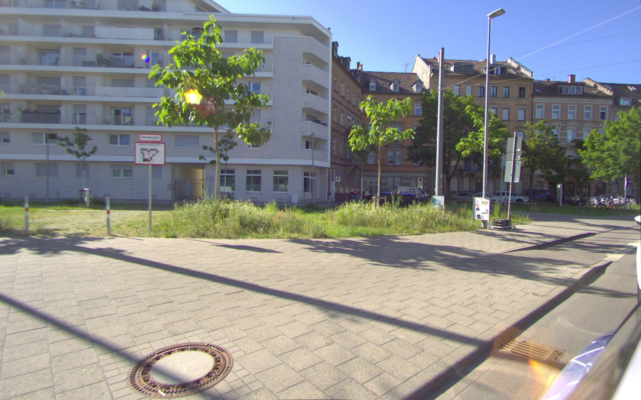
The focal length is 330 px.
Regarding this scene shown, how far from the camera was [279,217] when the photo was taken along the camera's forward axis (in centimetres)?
1201

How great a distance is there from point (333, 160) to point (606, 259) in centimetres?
3162

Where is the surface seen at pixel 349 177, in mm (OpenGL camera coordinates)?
(4394, 2396, -44416)

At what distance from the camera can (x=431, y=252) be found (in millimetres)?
7719

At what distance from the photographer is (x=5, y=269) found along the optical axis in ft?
16.5

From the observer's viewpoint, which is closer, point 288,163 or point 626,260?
point 626,260

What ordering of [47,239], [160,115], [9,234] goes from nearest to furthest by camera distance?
1. [47,239]
2. [9,234]
3. [160,115]

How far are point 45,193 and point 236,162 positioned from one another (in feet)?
65.0

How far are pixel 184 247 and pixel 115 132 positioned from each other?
32.5m

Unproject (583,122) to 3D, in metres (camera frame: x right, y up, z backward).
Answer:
(41.12, 10.97, -51.09)

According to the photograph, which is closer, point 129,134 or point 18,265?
point 18,265

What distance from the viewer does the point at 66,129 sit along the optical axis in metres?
33.4

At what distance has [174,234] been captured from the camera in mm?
8627

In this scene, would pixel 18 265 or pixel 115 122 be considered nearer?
pixel 18 265

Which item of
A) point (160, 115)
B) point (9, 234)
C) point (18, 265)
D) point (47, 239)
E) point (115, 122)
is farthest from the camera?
point (115, 122)

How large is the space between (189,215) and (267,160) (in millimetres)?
23581

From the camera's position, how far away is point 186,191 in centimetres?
3532

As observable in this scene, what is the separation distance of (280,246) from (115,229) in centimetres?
497

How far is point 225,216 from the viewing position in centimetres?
1093

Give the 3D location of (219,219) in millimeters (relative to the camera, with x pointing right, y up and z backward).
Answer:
(-2846, -665, -9793)

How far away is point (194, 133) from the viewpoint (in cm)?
3377

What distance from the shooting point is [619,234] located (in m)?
13.5

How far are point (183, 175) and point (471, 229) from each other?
108 ft
